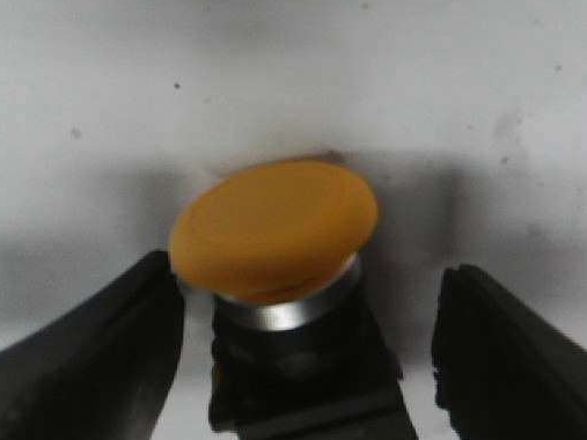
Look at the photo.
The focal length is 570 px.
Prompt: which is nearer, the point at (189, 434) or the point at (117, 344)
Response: point at (117, 344)

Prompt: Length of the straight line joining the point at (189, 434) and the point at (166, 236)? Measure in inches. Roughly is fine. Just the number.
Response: 2

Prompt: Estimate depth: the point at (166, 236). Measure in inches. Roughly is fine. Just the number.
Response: 5

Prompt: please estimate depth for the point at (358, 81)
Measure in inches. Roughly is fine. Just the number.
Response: 4

